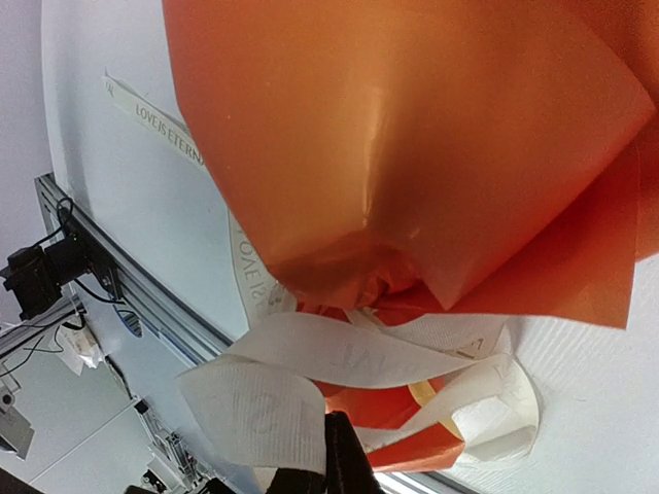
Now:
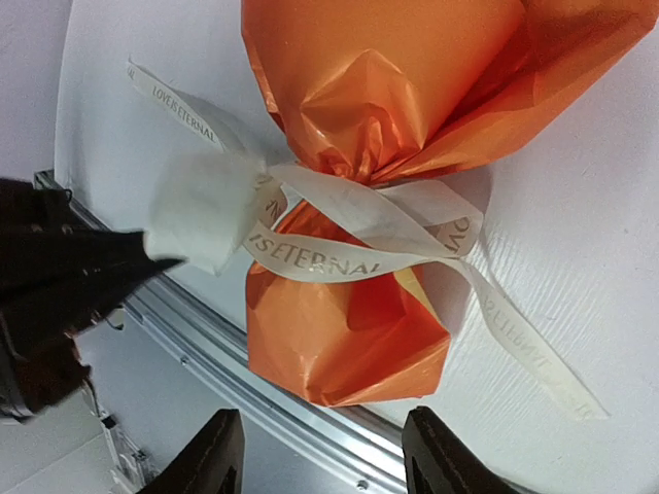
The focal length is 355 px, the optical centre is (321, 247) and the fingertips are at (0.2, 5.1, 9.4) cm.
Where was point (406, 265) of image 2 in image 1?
[422, 380]
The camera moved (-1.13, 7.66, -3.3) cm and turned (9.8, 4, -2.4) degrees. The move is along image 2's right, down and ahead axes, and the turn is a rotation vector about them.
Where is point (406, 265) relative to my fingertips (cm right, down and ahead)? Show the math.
Match in image 1: (422, 380)
Lens distortion: large, but it mostly cancels out here
With the camera's turn undone = (422, 380) rotated by (-9.8, -4, 2.4) degrees = (396, 456)
Disparity in y = 456 − 265 = 191 px
Pixels from centre = 456 − 247 = 209 px
Depth = (focal length × move down − pixels from centre × move ahead) ÷ disparity = (355 × 7.66 − 209 × (-3.3)) ÷ 191 = (2719.3 − (-689.7)) ÷ 191 = 3409 ÷ 191 = 17.8 cm
Right of the camera = (x − centre x) × depth ÷ focal length = (406 − 321) × 17.8 ÷ 355 = 4.3 cm
Down from the camera = (y − centre y) × depth ÷ focal length = (265 − 247) × 17.8 ÷ 355 = 0.9 cm
Offset = (right, down, depth) − fingertips = (4.3, 0.9, 17.8) − (0.2, 5.1, 9.4) = (4.1, -4.2, 8.4) cm
Would closing now pinch that exact spot? no
